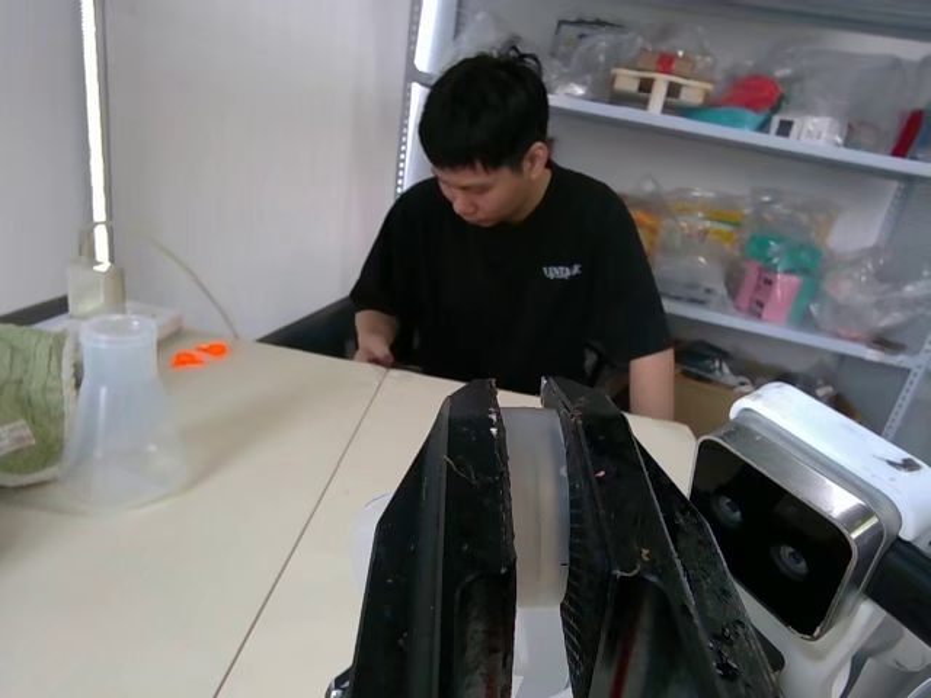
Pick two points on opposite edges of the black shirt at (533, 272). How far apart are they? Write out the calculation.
Real size ~ 47.9 cm
Endpoints: (381, 312), (640, 245)
Size in pixels = sqrt((640 - 381)**2 + (312 - 245)**2) = 268 px
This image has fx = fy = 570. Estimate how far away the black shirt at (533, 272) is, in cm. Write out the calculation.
Depth = focal length * real size / size in pixels = 570 * 47.9 / 268 = 101.9 cm
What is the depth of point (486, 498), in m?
0.07
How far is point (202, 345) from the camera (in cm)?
69.6
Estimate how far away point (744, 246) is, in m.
1.63
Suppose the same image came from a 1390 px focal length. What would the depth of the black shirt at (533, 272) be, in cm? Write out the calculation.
Depth = focal length * real size / size in pixels = 1390 * 47.9 / 268 = 248.4 cm
